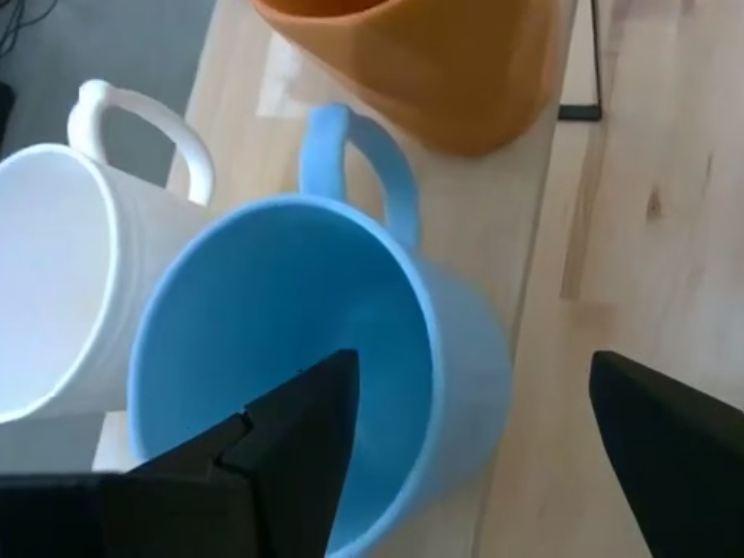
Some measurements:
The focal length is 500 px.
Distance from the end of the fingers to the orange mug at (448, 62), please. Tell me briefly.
Approximately 8.4 centimeters.
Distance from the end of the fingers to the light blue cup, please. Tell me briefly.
Approximately 6.8 centimeters.
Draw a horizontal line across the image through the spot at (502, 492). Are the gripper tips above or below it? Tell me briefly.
In the image, the gripper tips are above the spot at (502, 492).
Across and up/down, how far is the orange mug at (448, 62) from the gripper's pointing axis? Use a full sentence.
It's 0.5 centimeters to the left and 6.5 centimeters up in the gripper's frame.
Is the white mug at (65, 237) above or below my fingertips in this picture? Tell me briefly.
The white mug at (65, 237) appears above the fingertips in the picture.
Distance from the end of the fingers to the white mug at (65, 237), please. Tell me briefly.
Approximately 13.0 centimeters.
